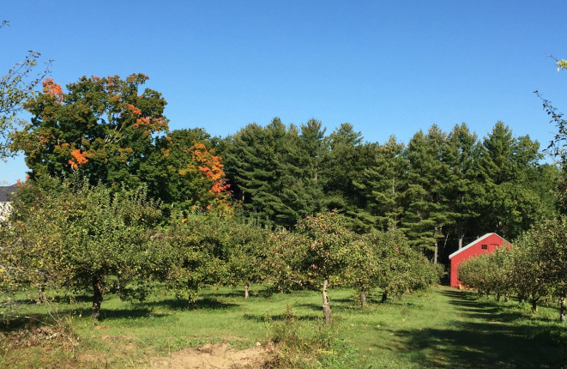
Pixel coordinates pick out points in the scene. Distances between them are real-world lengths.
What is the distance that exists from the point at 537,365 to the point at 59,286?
16124 millimetres

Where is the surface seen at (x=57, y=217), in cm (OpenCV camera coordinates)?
(-998, 145, 2034)

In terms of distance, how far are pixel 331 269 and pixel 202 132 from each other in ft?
185

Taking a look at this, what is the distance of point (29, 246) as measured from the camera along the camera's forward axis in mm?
13114

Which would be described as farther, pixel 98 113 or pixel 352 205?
pixel 352 205

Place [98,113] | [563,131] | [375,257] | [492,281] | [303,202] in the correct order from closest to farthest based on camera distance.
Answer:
1. [563,131]
2. [375,257]
3. [492,281]
4. [98,113]
5. [303,202]

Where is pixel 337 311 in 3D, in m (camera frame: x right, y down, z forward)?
(3.30, 7.77, 28.56)

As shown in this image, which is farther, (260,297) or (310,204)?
(310,204)

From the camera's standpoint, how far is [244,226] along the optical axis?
36.8 meters

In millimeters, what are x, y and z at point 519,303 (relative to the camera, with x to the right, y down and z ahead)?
(17879, 8993, 35583)

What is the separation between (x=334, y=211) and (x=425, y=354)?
22.5ft

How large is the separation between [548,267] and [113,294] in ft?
103

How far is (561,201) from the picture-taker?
14071 mm

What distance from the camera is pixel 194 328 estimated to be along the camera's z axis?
20.2 m

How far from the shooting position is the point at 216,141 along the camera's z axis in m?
79.4

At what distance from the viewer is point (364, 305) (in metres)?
30.1

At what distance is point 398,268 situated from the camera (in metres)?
32.4

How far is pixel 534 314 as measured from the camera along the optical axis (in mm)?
29214

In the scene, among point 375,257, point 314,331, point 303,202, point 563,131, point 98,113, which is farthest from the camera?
point 303,202

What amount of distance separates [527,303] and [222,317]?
26226 mm

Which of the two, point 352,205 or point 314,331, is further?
point 352,205

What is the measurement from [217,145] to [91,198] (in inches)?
2267

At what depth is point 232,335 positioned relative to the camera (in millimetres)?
18429
